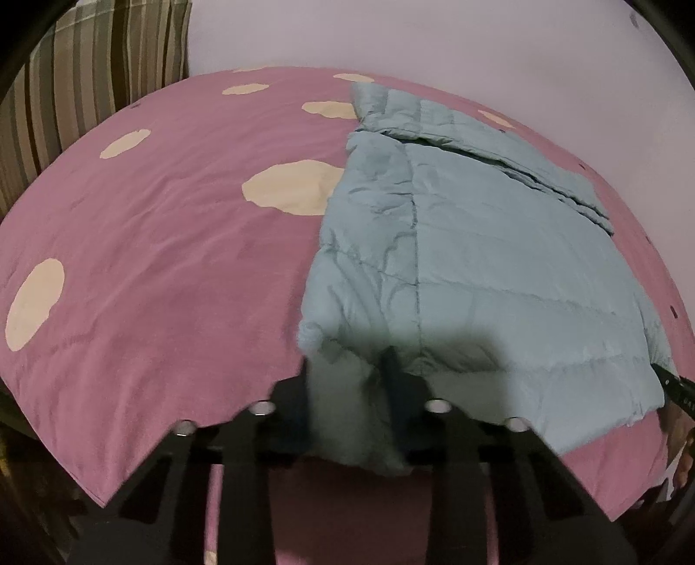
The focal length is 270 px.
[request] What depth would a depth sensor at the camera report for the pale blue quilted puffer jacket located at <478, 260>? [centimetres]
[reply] 15 cm
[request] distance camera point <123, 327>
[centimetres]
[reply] 10 cm
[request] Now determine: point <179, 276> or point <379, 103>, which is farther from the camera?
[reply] point <379, 103>
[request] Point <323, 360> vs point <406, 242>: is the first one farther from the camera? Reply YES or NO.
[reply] NO
